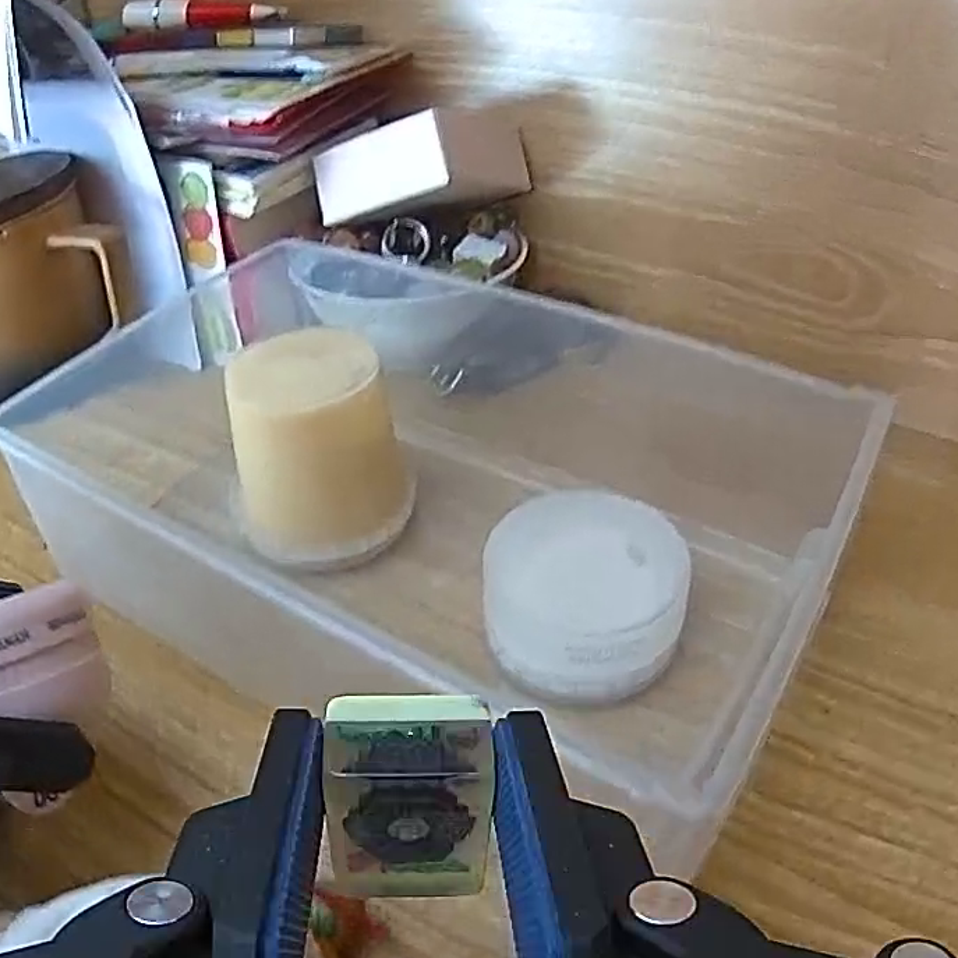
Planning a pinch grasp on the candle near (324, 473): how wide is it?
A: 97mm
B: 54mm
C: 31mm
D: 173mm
B
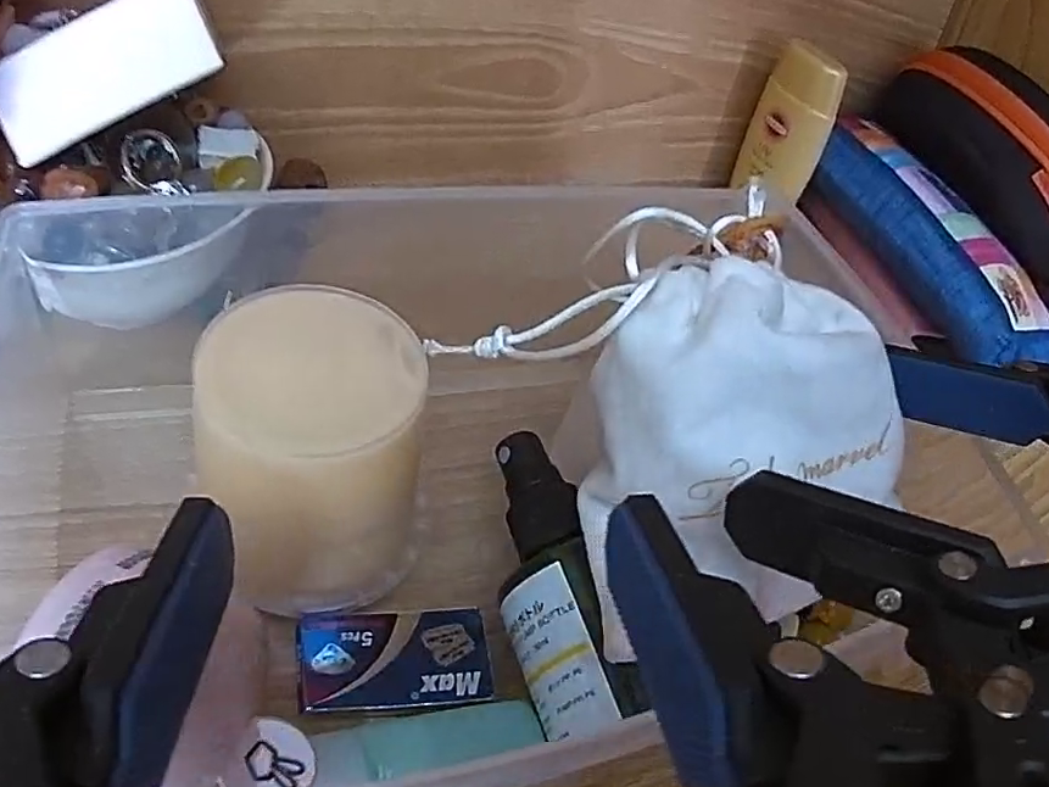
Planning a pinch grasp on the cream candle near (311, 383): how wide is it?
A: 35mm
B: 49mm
B
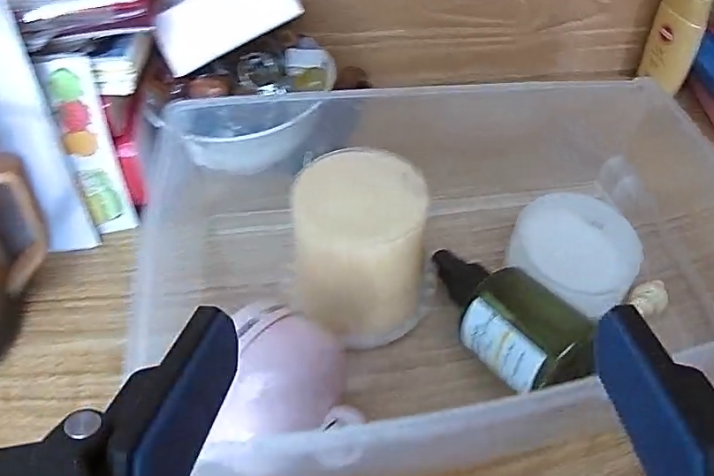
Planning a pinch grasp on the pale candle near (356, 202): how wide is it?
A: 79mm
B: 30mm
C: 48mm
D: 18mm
C
